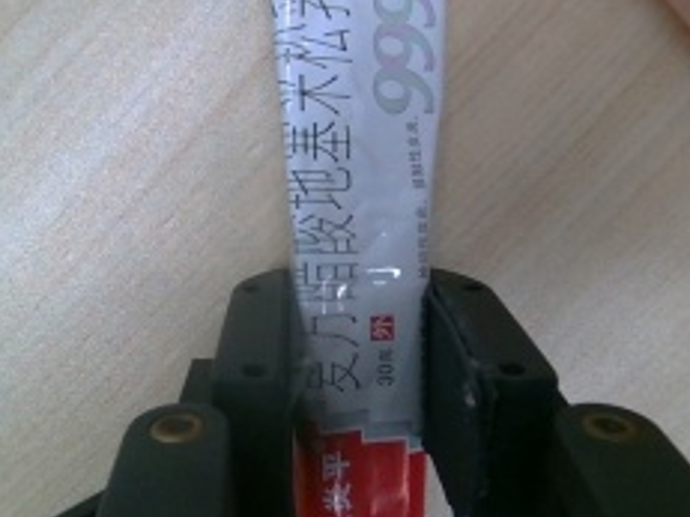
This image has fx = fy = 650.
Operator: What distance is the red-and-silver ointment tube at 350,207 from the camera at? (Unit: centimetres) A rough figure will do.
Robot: 9 cm.
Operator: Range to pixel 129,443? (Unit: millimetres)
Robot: 64 mm.
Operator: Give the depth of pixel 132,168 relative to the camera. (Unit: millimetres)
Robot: 102 mm.
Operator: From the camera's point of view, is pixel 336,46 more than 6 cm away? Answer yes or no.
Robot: Yes.
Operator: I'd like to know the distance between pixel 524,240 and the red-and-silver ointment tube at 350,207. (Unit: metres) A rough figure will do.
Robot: 0.04 m.
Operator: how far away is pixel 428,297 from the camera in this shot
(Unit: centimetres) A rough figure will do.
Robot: 9 cm.
